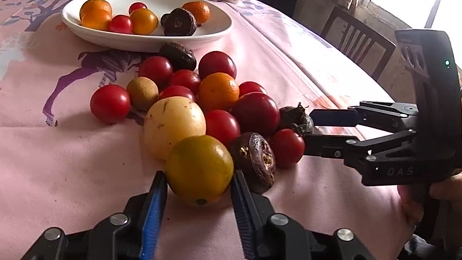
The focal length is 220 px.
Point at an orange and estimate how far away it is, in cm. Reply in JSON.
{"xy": [218, 92], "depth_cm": 18.0}
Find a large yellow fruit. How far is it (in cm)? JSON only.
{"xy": [176, 118], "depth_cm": 13.4}
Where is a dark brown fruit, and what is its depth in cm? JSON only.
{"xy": [252, 156], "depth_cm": 13.1}
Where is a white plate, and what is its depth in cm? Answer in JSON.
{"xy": [161, 2], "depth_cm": 38.3}
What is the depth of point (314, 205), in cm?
14.1
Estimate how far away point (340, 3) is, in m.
1.134
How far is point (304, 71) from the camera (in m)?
0.322
